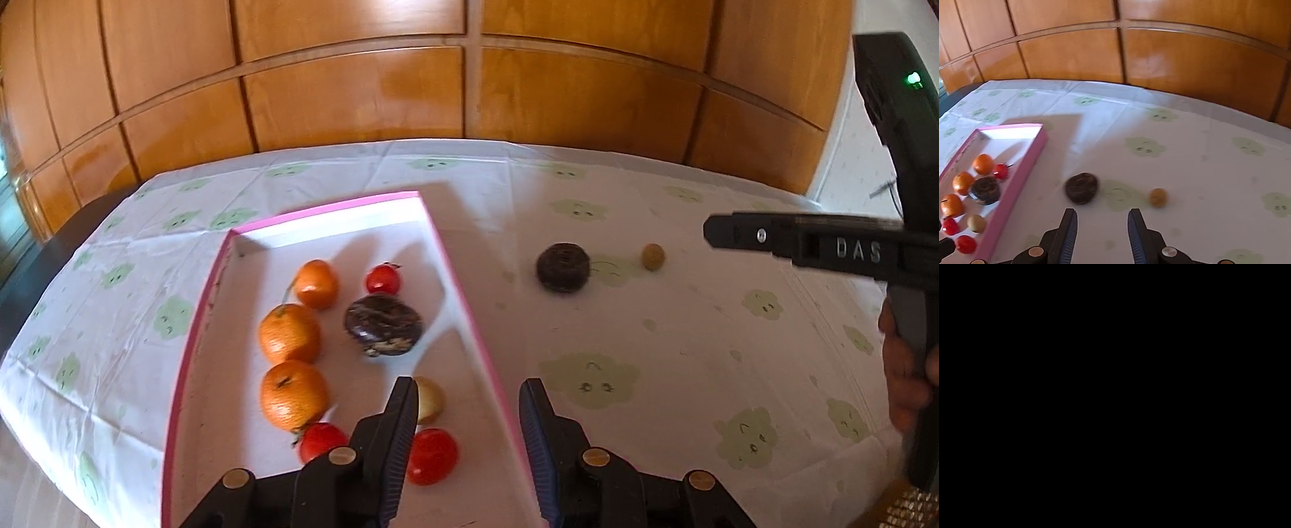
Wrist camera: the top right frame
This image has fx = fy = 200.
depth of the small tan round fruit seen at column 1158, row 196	22.6 centimetres.
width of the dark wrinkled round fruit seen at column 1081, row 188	4.5 centimetres.
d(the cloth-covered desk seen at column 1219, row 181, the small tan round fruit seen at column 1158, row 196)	10.2 centimetres.
